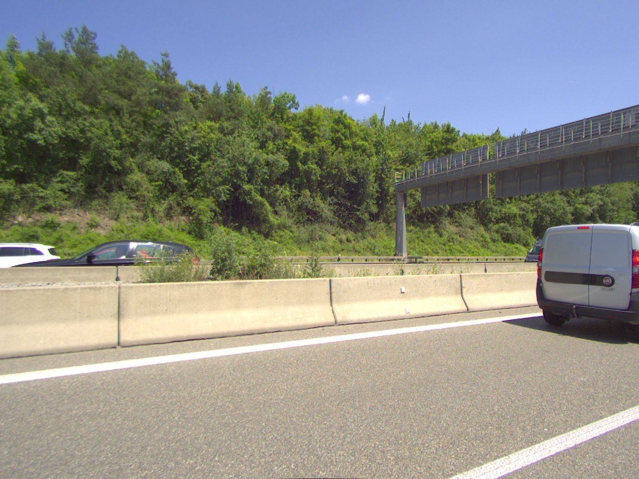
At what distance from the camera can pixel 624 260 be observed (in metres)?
5.92

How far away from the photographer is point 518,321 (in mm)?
7464

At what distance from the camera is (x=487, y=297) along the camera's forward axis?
9.35 m

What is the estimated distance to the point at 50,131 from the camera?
29096 millimetres

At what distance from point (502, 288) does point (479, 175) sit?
73.8 feet

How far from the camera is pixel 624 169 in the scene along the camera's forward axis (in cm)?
2192

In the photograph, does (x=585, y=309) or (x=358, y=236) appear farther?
(x=358, y=236)

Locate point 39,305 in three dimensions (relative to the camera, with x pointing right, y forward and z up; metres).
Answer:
(-3.64, 5.15, -0.83)

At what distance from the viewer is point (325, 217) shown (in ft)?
139

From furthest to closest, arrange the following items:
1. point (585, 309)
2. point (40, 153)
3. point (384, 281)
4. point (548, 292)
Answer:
point (40, 153), point (384, 281), point (548, 292), point (585, 309)

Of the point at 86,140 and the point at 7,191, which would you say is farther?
the point at 86,140

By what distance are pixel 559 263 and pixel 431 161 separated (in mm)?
29491

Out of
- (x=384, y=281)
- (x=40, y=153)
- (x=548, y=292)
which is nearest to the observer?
(x=548, y=292)

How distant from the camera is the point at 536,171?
86.0 feet

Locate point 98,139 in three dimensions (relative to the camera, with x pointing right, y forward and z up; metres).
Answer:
(-17.44, 31.36, 7.63)

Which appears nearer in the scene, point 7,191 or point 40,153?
point 7,191

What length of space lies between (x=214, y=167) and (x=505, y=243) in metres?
37.0

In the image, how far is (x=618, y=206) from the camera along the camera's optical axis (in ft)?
220

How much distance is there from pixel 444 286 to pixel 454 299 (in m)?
0.40

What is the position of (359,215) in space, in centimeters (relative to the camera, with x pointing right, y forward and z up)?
(455, 4460, 262)

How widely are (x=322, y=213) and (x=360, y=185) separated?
7.27 meters

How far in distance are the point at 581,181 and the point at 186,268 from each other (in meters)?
25.2

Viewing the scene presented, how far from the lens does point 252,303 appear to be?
6.58 m
